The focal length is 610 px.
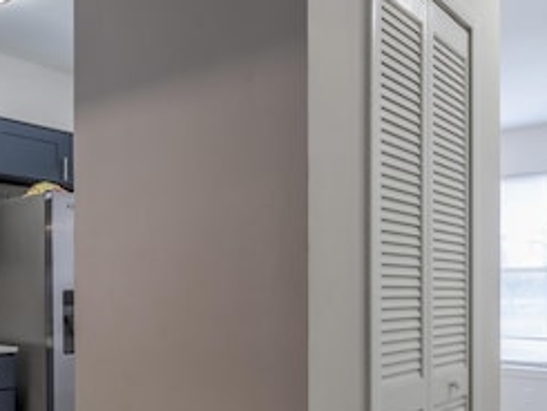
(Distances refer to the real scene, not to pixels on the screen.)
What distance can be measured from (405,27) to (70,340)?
2349 mm

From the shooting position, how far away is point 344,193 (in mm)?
1448

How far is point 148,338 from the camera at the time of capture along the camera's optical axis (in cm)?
164

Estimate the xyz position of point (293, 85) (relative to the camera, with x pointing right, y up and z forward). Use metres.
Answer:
(0.05, 0.25, 1.39)

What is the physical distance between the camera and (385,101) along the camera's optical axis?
1.65 m

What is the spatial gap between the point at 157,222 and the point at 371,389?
698 mm

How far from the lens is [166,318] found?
1.59m

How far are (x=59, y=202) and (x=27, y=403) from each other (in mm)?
1054

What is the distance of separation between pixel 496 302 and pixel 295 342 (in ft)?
3.83

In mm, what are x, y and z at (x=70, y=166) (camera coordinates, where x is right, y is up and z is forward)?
(-1204, 205, 3975)

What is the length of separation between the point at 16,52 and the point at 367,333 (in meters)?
3.13

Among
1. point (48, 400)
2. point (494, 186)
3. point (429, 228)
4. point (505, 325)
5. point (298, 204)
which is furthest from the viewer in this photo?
point (505, 325)

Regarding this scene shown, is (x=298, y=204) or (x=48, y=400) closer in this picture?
(x=298, y=204)

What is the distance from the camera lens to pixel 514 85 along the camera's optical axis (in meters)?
4.08

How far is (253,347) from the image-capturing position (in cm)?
138

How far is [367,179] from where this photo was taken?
1.52 m

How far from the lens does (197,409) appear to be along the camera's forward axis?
148cm

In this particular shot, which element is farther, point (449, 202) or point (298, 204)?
point (449, 202)

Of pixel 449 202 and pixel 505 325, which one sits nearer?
pixel 449 202

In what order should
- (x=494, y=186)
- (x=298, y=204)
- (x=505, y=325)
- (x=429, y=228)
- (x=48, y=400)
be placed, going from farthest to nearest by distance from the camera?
(x=505, y=325)
(x=48, y=400)
(x=494, y=186)
(x=429, y=228)
(x=298, y=204)

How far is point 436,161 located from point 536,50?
78.1 inches

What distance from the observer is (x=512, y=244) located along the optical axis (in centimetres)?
497

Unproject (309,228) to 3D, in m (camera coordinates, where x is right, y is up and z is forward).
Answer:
(0.08, -0.06, 1.32)
